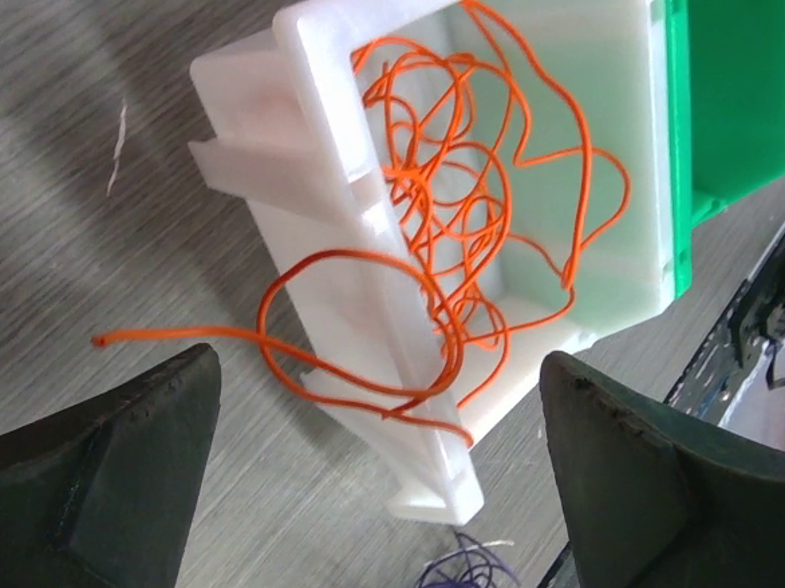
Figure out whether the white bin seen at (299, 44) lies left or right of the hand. Pretty sure it's left.
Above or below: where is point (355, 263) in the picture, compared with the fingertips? Point (355, 263) appears above the fingertips in the picture.
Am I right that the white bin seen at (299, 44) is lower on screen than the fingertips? No.
